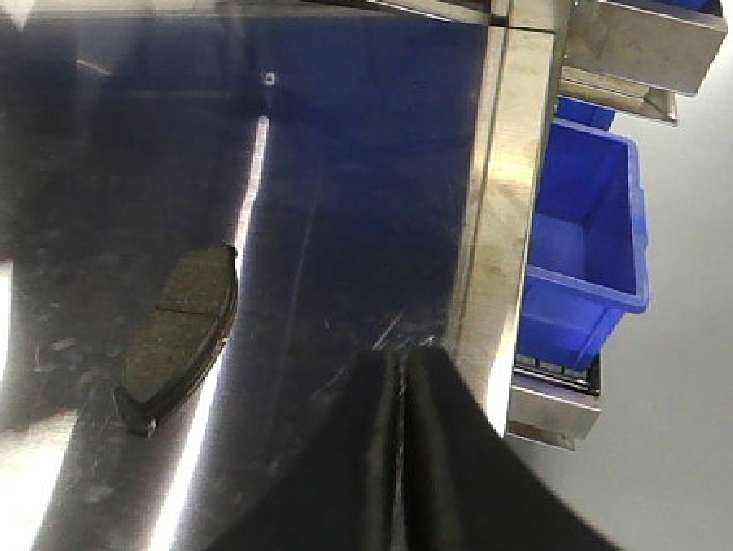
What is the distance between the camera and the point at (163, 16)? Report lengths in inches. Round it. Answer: roughly 25in
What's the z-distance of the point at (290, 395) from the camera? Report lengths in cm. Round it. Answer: roughly 39cm
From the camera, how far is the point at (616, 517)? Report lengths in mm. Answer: roughly 1207mm
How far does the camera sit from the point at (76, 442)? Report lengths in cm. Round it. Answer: roughly 37cm
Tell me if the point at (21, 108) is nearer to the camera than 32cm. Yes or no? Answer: no
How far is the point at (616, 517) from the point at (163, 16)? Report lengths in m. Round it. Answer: roughly 0.96m
